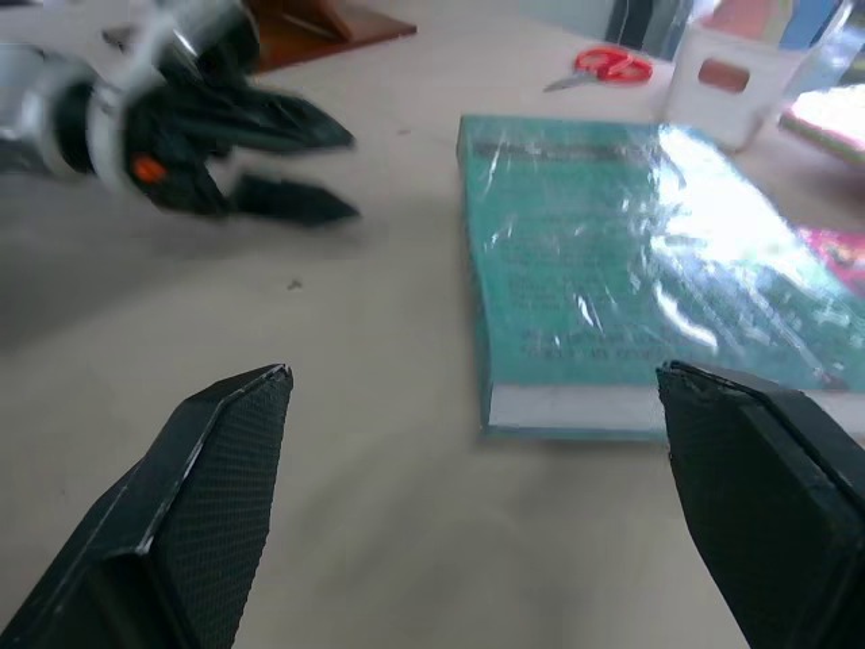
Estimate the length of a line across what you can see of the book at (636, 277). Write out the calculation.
Actual size ≈ 16.7 cm
Edge pixels: (472, 277), (835, 277)
Size in the image = 835 - 472 = 363 px
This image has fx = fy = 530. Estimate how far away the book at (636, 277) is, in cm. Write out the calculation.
Depth = focal length · actual size / size in the image = 530 · 16.7 / 363 = 24.4 cm
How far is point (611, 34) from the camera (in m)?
0.81
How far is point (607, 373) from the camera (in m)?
0.20
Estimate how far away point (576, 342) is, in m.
0.20
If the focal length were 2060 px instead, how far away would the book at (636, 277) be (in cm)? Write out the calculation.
Depth = focal length · actual size / size in the image = 2060 · 16.7 / 363 = 94.8 cm
